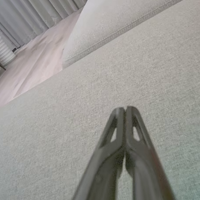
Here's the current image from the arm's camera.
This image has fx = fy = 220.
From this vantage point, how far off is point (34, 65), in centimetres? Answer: 237.4
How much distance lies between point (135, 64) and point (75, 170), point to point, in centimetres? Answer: 14.9
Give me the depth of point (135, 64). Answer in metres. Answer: 0.277
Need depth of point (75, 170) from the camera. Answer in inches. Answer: 8.2
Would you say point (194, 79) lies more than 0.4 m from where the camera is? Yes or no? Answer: no
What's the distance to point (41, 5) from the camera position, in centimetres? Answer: 362.7
